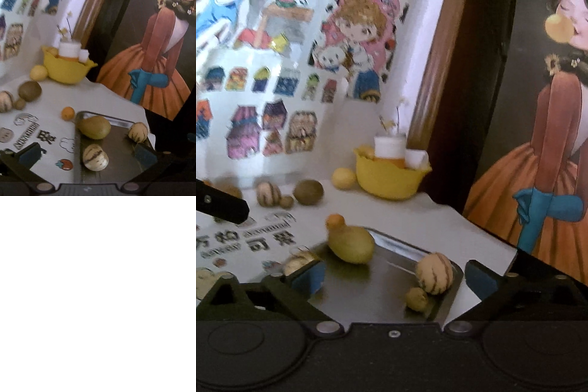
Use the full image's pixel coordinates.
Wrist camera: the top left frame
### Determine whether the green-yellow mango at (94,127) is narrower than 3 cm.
no

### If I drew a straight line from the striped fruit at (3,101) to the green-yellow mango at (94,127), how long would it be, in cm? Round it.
21

